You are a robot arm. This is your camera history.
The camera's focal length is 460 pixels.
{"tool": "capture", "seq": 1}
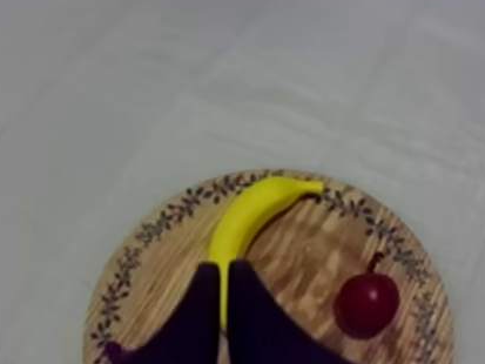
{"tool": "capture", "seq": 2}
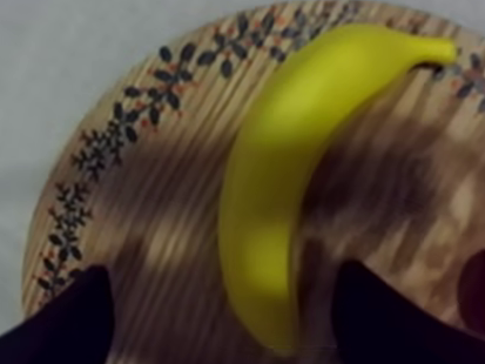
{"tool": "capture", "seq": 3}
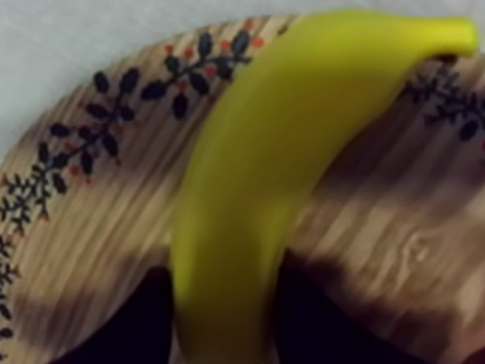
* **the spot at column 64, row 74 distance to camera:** 171 mm.
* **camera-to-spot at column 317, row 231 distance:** 163 mm.
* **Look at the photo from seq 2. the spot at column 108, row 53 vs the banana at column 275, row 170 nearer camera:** The banana at column 275, row 170.
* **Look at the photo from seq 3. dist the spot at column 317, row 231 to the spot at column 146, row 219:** 64 mm.
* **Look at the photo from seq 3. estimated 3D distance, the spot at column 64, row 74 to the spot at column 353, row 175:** 119 mm.
